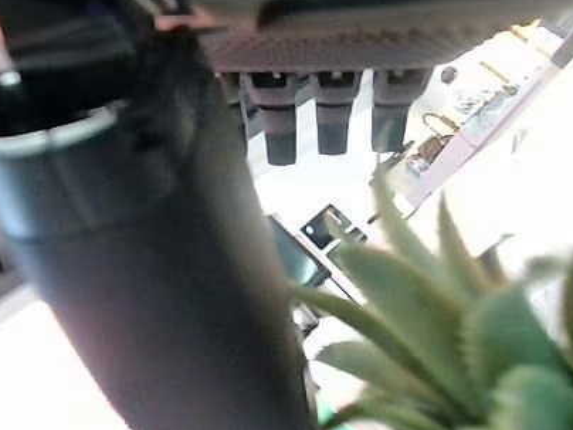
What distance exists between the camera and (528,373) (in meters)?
0.093

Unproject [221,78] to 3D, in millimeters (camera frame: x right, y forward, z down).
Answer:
(-12, 77, -25)

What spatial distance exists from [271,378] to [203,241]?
0.037m

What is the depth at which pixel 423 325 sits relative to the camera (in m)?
0.102

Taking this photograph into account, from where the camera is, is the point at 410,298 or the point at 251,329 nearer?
the point at 251,329

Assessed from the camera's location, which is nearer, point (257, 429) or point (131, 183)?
point (131, 183)

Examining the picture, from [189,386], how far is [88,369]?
0.017 meters

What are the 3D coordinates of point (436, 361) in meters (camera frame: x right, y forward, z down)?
(0.035, 0.103, 0.034)

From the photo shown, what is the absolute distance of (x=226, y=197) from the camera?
63 mm

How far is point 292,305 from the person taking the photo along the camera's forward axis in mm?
91

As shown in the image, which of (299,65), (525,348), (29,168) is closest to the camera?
(29,168)

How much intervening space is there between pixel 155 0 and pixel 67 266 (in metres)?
0.037

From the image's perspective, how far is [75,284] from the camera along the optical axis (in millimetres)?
61

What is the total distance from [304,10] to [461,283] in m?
0.081

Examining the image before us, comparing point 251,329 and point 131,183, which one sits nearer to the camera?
point 131,183

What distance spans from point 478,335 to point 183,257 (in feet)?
0.235

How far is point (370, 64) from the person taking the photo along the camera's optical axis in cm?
7.5

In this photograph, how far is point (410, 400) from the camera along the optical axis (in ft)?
0.362

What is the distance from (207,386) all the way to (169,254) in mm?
32

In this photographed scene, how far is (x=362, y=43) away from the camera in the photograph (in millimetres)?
64

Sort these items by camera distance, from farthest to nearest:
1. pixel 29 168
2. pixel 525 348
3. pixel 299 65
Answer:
pixel 525 348 → pixel 299 65 → pixel 29 168

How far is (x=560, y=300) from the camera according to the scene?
0.375 ft

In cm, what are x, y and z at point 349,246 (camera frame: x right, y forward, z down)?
(1.6, 11.3, 0.8)
